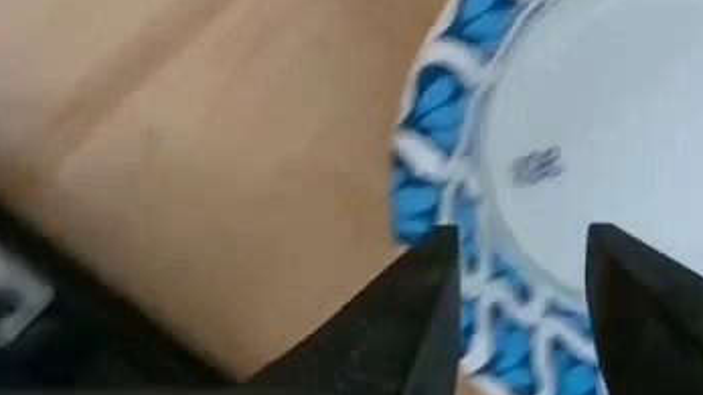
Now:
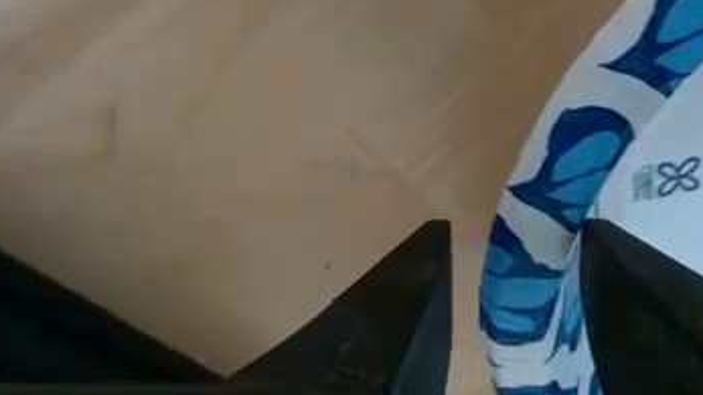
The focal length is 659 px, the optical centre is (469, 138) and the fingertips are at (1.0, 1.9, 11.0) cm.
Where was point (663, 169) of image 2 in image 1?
[533, 157]
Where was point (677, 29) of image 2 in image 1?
[472, 11]
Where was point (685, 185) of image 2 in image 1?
[553, 170]
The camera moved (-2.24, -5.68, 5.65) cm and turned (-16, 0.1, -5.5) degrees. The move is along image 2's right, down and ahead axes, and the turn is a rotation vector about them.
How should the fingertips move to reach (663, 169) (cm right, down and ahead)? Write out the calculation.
In image 1: (533, 157)
Lens distortion: small
Corrected for the turn = (533, 157) rotated by (16, -0.1, 5.5) degrees = (541, -24)
Parallax in y = -24 - 169 = -193 px
Pixels from centre = -24 - 138 = -162 px
Depth = (focal length * move down - pixels from centre * move ahead) / parallax = (659 * (-5.68) - (-162) * 5.65) / (-193) = (-3743.12 - (-915.3)) / (-193) = -2827.82 / (-193) = 14.7 cm
Right of the camera = (x - centre x) * depth / focal length = (663 - 469) * 14.7 / 659 = 4.3 cm
Down from the camera = (y - centre y) * depth / focal length = (169 - 138) * 14.7 / 659 = 0.7 cm
Offset = (right, down, depth) - fingertips = (4.3, 0.7, 14.7) - (1.0, 1.9, 11.0) = (3.3, -1.2, 3.7) cm
If I closed now, would that point be between the fingertips? no
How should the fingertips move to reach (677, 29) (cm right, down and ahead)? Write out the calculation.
In image 1: (472, 11)
Lens distortion: small
Corrected for the turn = (472, 11) rotated by (16, -0.1, 5.5) degrees = (494, -195)
Parallax in y = -195 - 29 = -224 px
Pixels from centre = -195 - 138 = -333 px
Depth = (focal length * move down - pixels from centre * move ahead) / parallax = (659 * (-5.68) - (-333) * 5.65) / (-224) = (-3743.12 - (-1881.45)) / (-224) = -1861.67 / (-224) = 8.3 cm
Right of the camera = (x - centre x) * depth / focal length = (677 - 469) * 8.3 / 659 = 2.6 cm
Down from the camera = (y - centre y) * depth / focal length = (29 - 138) * 8.3 / 659 = -1.4 cm
Offset = (right, down, depth) - fingertips = (2.6, -1.4, 8.3) - (1.0, 1.9, 11.0) = (1.6, -3.3, -2.7) cm
If I closed now, would that point be between the fingertips? no
